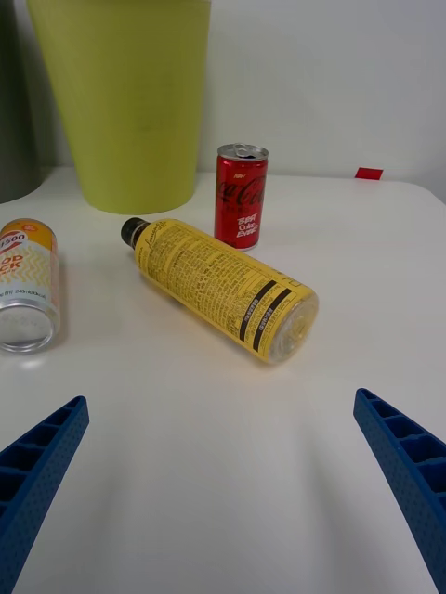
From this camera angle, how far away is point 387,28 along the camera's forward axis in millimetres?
502

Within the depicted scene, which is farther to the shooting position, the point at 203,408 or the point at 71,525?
the point at 203,408

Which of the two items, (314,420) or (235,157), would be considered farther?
(235,157)

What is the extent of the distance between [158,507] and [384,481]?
0.133 metres

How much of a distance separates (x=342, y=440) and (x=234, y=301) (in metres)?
0.117

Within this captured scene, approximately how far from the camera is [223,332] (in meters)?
0.287

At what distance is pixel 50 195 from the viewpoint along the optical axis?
513 mm

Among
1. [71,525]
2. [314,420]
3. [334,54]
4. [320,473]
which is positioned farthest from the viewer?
[334,54]

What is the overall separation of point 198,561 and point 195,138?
45.1 centimetres

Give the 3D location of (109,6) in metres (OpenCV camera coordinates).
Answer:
(-0.102, -0.263, 0.326)

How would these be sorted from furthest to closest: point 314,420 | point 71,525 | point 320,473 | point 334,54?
point 334,54 > point 314,420 > point 320,473 > point 71,525

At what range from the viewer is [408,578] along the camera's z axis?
17.9 centimetres

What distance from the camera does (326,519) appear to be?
19.8 cm

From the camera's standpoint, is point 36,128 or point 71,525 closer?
point 71,525

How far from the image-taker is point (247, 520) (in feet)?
0.641

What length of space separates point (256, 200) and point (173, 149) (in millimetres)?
140

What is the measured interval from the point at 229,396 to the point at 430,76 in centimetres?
57.8

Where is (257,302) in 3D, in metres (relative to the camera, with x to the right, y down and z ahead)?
(0.025, 0.003, 0.253)

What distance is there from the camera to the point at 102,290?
0.347m

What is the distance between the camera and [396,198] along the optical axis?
0.566 meters

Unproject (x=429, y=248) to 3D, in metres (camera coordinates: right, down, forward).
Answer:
(0.256, -0.061, 0.444)

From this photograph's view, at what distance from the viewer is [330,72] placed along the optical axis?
53.4 cm

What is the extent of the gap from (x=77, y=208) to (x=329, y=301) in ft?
1.133
